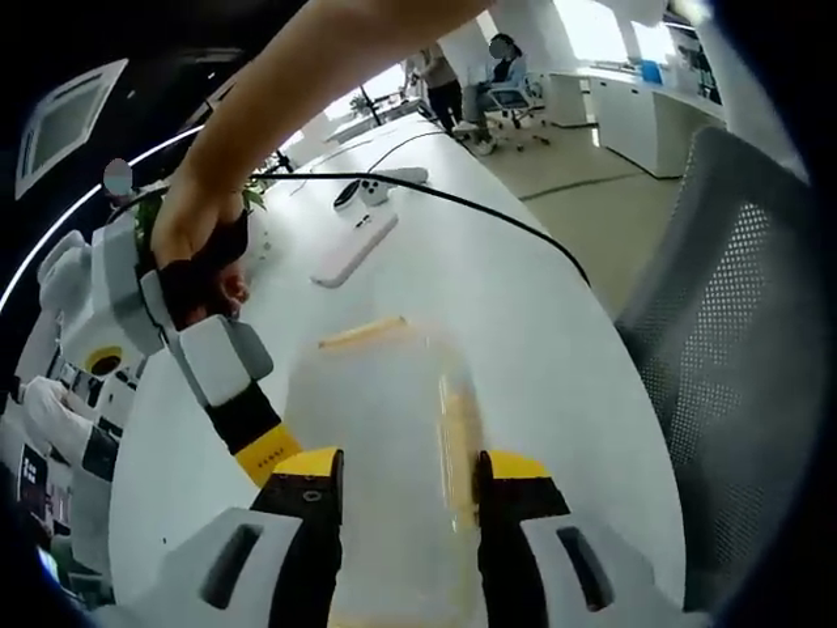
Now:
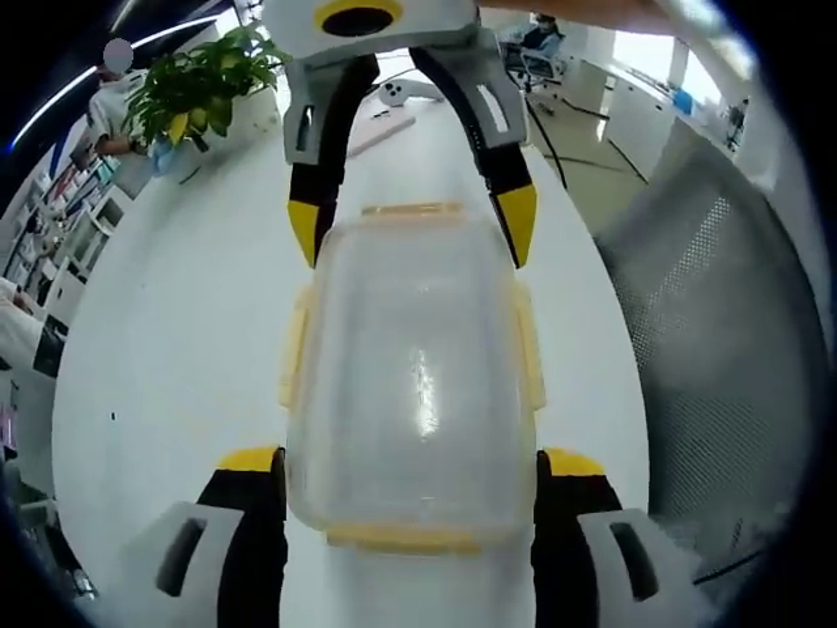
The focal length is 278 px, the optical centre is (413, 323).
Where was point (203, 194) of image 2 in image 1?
hidden
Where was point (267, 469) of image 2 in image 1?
on the gripper
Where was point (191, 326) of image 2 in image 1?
[220, 479]
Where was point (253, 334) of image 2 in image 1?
hidden
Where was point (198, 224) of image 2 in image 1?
hidden
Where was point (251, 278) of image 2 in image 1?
hidden
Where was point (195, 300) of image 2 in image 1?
[220, 454]
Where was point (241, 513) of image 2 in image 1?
on the gripper
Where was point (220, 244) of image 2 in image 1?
hidden
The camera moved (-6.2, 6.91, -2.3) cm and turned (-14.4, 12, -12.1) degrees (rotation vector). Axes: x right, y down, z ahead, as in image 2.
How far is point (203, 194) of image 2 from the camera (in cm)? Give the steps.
In image 1: hidden, so can't triangulate
Estimated depth ≈ 36.3 cm
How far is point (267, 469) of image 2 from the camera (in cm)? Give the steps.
In image 1: it moves with the camera, so can't triangulate
Estimated depth ≈ 8.1 cm
